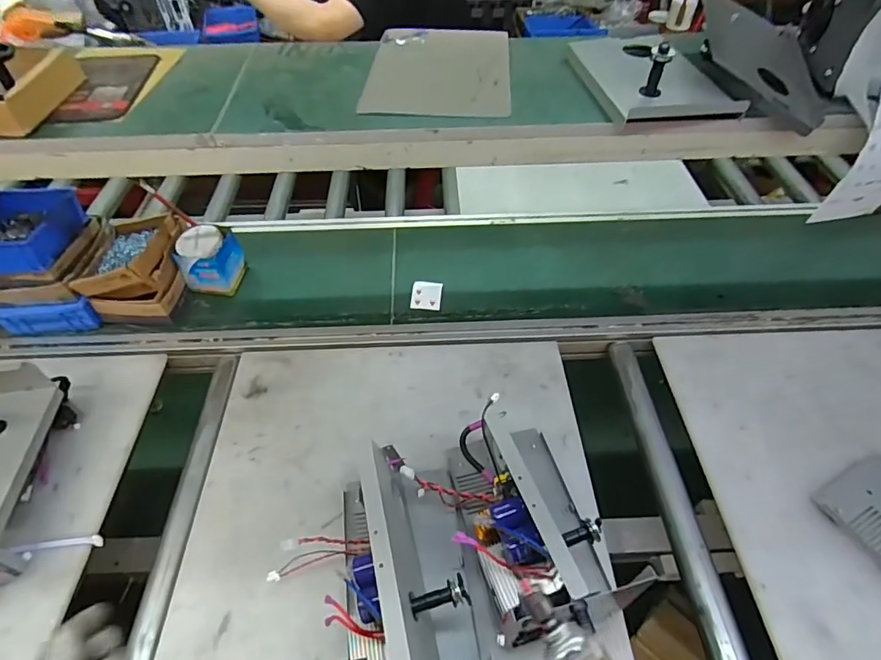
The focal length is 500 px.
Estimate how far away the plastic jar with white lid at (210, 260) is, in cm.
101.2
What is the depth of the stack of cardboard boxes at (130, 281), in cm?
99.1
